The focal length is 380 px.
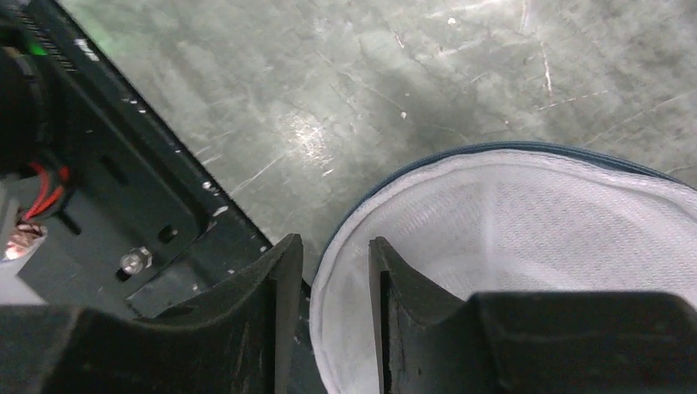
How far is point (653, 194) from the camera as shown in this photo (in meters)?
0.12

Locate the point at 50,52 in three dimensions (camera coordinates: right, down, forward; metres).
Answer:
(-0.123, -0.060, 0.154)

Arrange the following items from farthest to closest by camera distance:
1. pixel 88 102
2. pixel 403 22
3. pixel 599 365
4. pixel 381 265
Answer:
pixel 88 102 → pixel 403 22 → pixel 381 265 → pixel 599 365

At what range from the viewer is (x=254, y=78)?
149mm

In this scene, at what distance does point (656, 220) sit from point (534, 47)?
2.86 inches

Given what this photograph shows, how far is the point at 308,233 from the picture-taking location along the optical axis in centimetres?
16.5

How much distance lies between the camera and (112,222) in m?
0.17

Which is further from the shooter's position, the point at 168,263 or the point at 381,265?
the point at 168,263

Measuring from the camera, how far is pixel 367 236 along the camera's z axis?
0.15m

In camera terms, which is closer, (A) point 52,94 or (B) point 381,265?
(B) point 381,265

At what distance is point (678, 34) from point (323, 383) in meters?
0.20

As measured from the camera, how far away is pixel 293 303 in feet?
0.45

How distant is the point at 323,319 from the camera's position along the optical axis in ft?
0.55

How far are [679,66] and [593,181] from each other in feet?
0.15

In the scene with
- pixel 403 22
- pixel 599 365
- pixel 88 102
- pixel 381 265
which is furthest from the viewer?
pixel 88 102

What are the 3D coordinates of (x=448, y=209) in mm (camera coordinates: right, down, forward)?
(38, 5, 142)

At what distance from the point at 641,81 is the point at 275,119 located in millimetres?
132

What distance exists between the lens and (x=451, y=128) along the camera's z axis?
0.14 m

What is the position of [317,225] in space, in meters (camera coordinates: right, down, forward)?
(-0.013, 0.012, 0.163)

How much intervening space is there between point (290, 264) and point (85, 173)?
10.7cm

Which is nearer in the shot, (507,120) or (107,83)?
(507,120)

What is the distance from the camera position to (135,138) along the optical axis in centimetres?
16.0

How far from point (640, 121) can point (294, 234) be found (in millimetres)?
134
